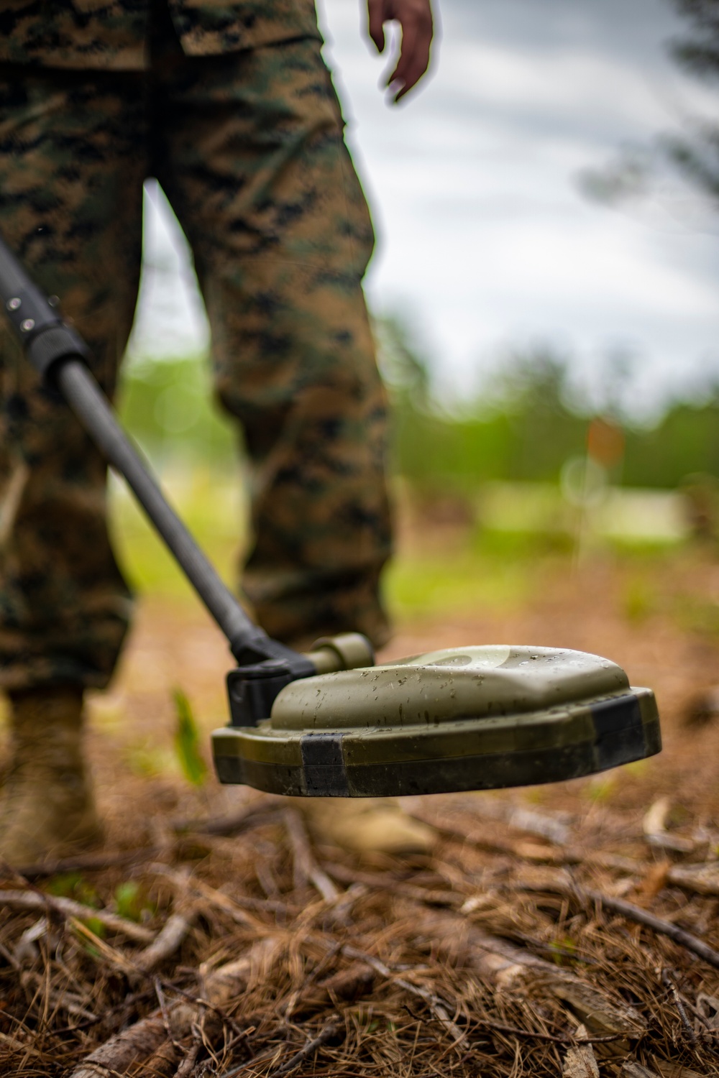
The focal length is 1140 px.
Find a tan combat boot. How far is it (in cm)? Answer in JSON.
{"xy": [365, 825], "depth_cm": 99.8}
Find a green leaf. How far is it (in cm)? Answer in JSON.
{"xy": [188, 741], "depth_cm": 101.0}
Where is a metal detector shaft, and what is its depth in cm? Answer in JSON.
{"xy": [153, 501], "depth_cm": 81.3}
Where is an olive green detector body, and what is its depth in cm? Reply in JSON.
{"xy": [445, 726], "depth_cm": 65.9}
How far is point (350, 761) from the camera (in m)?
0.684
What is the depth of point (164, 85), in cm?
91.8
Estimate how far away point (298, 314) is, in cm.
91.3
